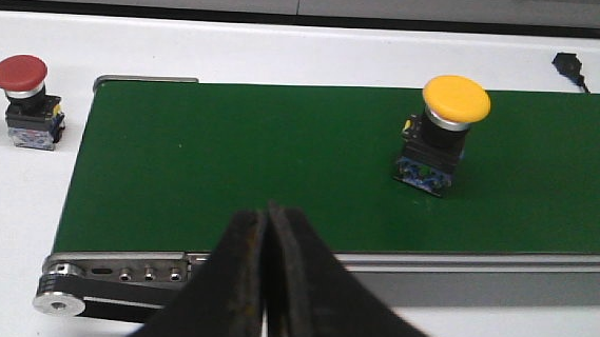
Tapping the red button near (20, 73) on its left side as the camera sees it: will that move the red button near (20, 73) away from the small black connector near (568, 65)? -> No.
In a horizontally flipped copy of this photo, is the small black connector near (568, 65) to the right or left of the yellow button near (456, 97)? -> Left.
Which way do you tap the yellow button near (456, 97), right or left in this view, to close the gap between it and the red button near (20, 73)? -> Left.
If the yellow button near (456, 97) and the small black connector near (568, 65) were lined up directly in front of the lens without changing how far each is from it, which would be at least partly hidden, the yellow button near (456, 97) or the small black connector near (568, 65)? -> The small black connector.
